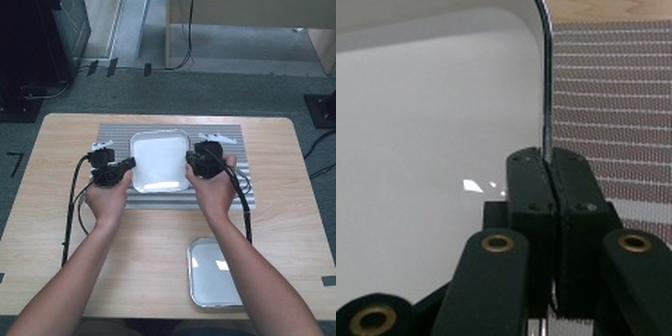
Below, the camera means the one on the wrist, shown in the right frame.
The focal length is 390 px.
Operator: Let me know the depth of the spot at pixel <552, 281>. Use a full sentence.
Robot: From the lens, the spot at pixel <552, 281> is about 8.0 cm away.
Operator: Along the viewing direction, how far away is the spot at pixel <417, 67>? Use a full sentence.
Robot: From the viewpoint of this photo, the spot at pixel <417, 67> is 16.5 cm away.
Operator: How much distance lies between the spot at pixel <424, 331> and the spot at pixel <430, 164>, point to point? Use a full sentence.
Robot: The direct distance between the spot at pixel <424, 331> and the spot at pixel <430, 164> works out to 9.8 cm.
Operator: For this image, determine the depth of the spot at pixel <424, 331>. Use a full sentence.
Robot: The picture puts the spot at pixel <424, 331> at a depth of 6.0 cm.
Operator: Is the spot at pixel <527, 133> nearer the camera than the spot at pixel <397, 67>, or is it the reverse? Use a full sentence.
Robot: Of the spot at pixel <397, 67> and the spot at pixel <527, 133>, the one nearer the lens is the spot at pixel <527, 133>.
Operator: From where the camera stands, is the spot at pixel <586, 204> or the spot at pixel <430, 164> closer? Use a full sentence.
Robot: Comparing the spot at pixel <586, 204> and the spot at pixel <430, 164>, the smaller distance from the camera belongs to the spot at pixel <586, 204>.
